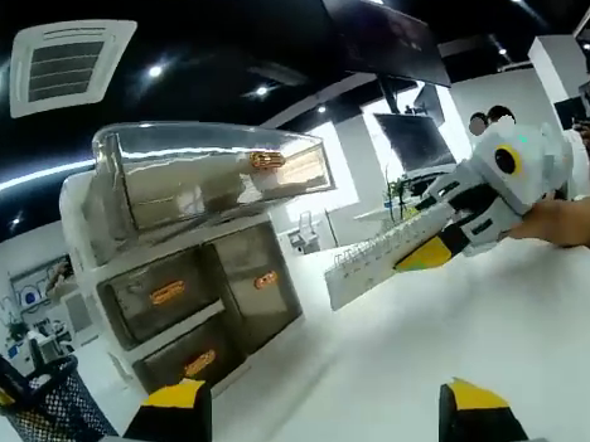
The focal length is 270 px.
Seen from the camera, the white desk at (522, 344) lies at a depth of 0.4 ft.
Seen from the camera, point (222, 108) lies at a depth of 12.1 ft.
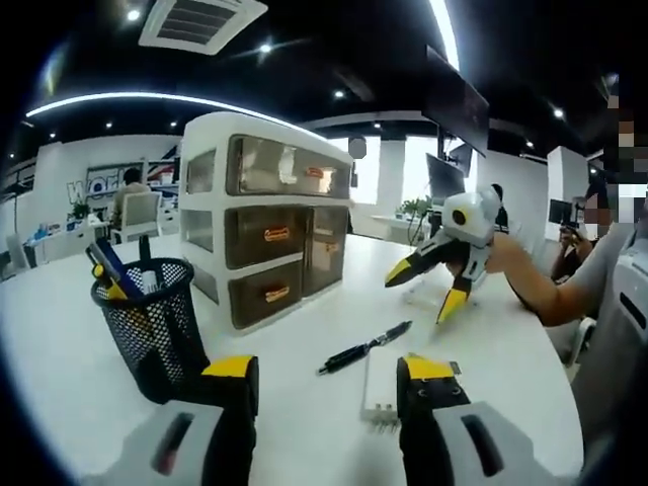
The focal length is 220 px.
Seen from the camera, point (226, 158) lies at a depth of 0.5 ft.
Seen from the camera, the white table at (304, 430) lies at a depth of 0.4 ft.
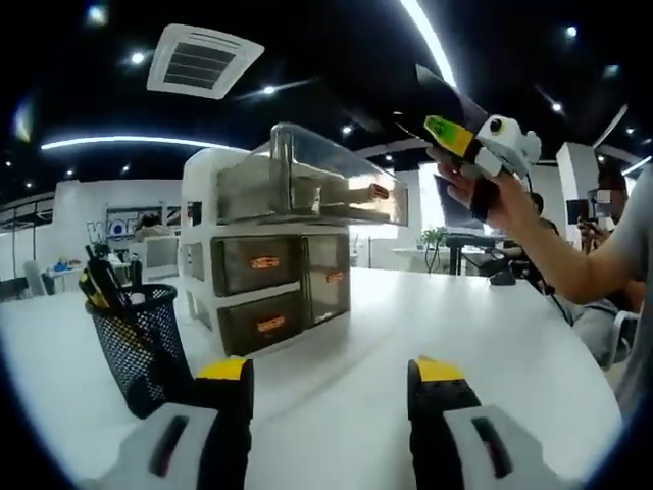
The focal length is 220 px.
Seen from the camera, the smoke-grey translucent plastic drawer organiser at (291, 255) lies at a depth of 0.9 ft.
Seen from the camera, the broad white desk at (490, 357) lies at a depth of 0.6 ft.
